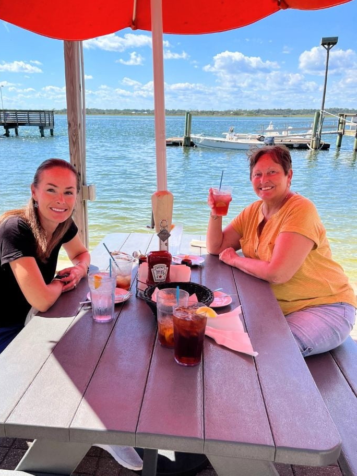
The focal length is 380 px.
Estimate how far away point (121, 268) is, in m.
1.604
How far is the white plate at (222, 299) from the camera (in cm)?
148.5
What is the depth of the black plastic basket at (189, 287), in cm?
140.8
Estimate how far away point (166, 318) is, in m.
1.127
